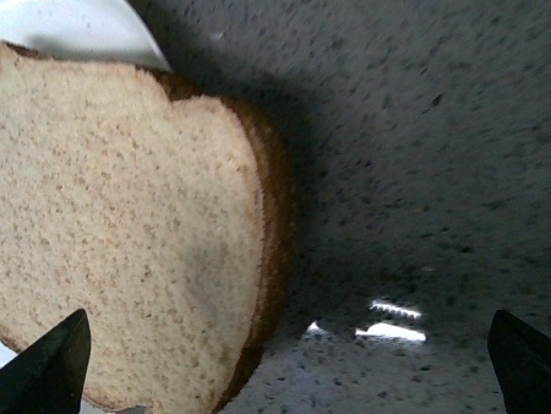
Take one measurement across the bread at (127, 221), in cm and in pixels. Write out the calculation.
Actual span ≈ 10.0 cm
Edges: (94, 404), (155, 72)
Span in the image = √((155 − 94)² + (404 − 72)²) = 338 px
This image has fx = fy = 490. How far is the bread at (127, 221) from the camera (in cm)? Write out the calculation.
Distance from the camera = focal length × actual span ÷ span in the image = 490 × 10.0 ÷ 338 = 14.5 cm
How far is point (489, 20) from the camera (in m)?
0.13
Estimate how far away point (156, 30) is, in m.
0.17
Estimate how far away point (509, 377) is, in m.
0.09
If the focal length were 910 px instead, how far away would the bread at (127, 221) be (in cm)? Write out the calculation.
Distance from the camera = focal length × actual span ÷ span in the image = 910 × 10.0 ÷ 338 = 26.9 cm
